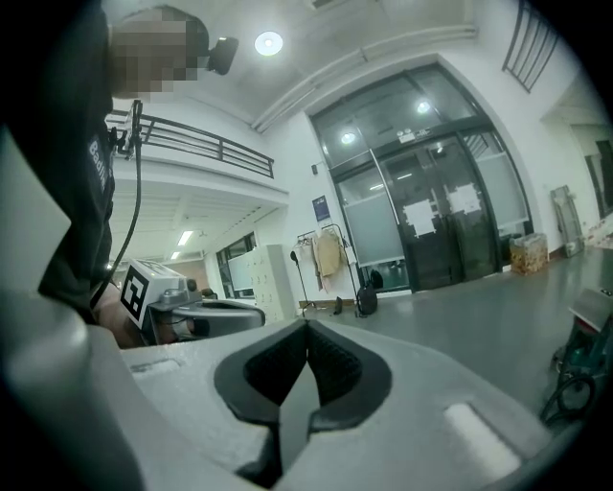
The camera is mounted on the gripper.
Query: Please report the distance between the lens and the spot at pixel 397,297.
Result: 2.15 metres
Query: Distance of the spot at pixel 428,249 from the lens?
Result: 1.94 metres
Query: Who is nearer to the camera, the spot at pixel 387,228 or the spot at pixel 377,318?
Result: the spot at pixel 377,318
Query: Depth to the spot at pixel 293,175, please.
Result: 2.89 metres
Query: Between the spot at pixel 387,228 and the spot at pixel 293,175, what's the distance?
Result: 2.15 metres
